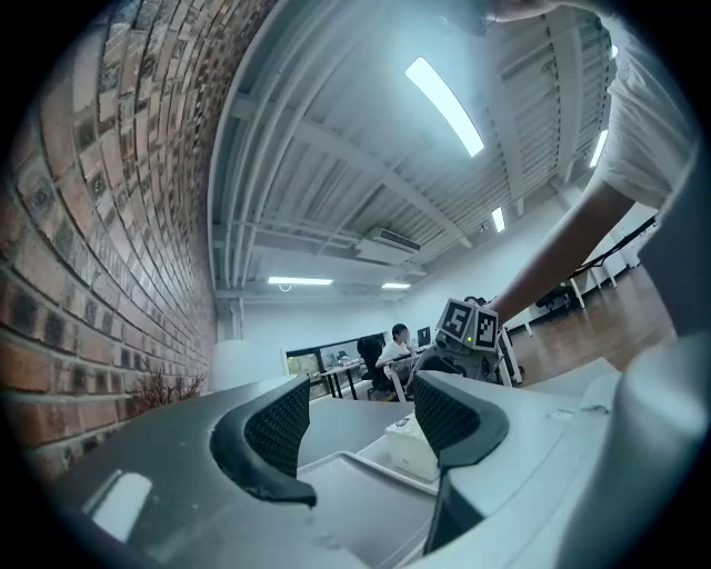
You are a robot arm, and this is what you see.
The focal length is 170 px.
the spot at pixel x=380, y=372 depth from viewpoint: 2.162 m
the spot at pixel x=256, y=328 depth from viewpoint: 3.223 m
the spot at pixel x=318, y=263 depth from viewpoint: 3.441 m
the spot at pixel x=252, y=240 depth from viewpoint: 1.960 m
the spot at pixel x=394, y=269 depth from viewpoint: 4.310 m
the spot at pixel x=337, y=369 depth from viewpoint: 2.880 m
